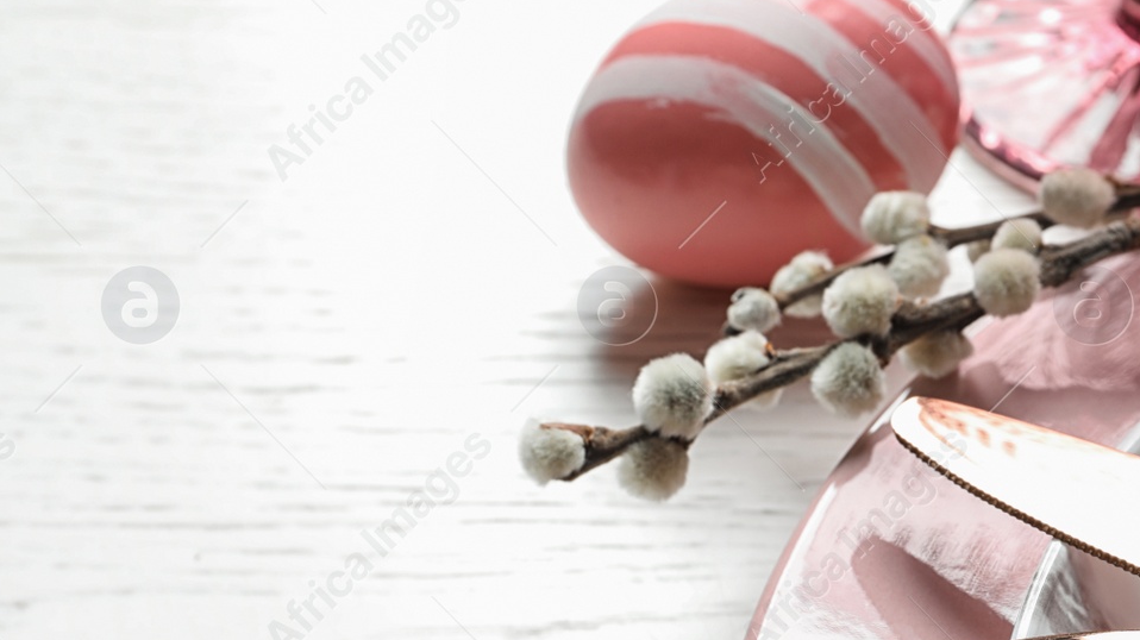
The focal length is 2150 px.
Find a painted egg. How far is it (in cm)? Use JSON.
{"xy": [760, 123], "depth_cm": 30.9}
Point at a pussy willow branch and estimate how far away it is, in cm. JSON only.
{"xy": [1056, 275], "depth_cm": 28.4}
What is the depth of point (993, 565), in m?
0.255
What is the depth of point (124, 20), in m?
0.405
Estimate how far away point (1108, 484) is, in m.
0.237
